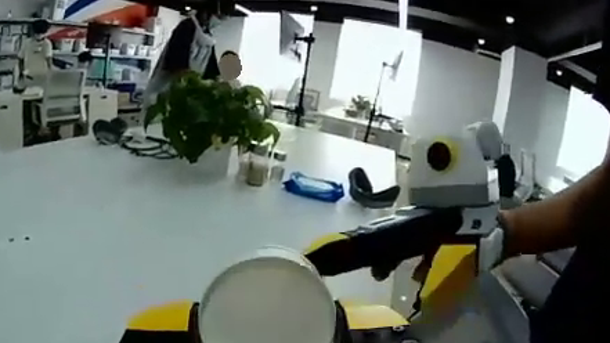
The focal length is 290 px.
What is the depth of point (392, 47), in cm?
492.5
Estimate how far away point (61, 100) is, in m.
2.318
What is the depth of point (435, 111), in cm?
475.2
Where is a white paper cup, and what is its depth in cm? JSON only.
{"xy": [266, 318], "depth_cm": 9.4}
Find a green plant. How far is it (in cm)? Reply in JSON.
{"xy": [205, 114], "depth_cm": 73.7}
